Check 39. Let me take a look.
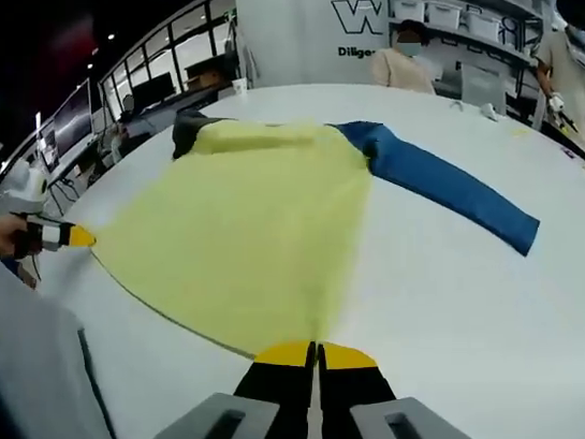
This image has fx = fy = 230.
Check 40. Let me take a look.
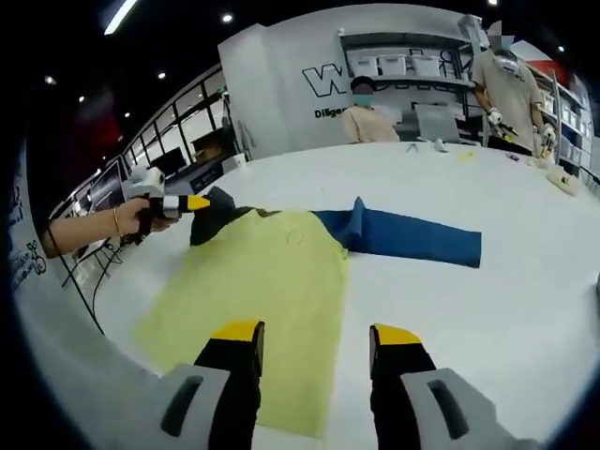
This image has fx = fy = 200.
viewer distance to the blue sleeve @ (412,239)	28.9 cm.
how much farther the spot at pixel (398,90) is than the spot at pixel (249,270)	151.1 cm.
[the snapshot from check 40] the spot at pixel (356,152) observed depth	80.4 cm.
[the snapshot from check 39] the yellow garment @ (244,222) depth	23.0 cm.
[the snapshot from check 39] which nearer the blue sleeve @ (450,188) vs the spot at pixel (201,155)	The blue sleeve @ (450,188).
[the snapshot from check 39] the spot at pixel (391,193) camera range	23.9 cm.
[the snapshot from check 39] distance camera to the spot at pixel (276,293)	16.1 cm.
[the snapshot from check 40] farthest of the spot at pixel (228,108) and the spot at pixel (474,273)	The spot at pixel (228,108).
